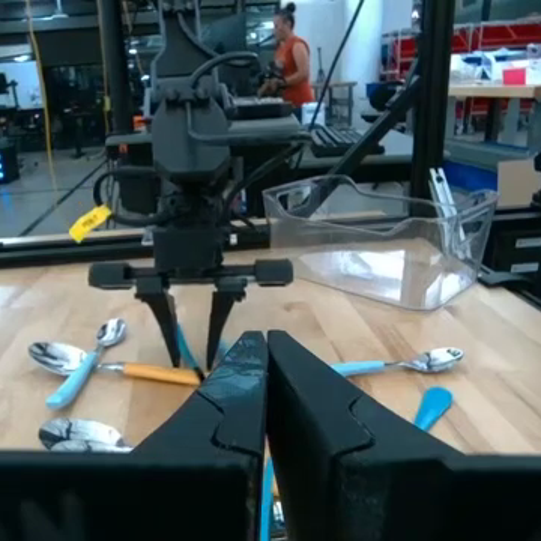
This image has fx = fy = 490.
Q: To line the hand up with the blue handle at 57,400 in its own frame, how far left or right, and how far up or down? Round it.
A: left: 0.14 metres, down: 0.18 metres
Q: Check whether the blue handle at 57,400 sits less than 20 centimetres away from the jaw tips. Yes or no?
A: no
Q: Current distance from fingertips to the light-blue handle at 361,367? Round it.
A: 0.34 metres
